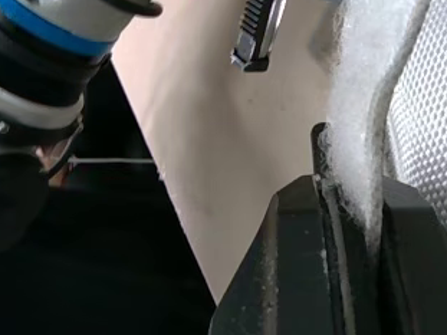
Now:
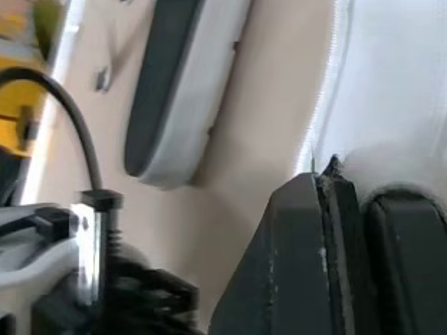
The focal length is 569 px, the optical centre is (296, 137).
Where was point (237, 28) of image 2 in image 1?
out of view
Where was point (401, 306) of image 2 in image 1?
on the gripper
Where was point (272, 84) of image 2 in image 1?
out of view
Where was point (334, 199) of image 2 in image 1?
on the gripper
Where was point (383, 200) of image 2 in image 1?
on the gripper
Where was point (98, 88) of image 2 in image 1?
out of view
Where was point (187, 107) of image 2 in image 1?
out of view
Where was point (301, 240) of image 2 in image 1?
on the gripper
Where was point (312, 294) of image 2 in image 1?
on the gripper
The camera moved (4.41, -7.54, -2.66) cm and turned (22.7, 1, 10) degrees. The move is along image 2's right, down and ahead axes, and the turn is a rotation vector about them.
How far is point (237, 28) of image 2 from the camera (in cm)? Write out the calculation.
Match in image 1: out of view, so can't triangulate
Estimated depth ≈ 27.7 cm
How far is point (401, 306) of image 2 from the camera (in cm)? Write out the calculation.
Match in image 1: it moves with the camera, so can't triangulate
Estimated depth ≈ 6.1 cm
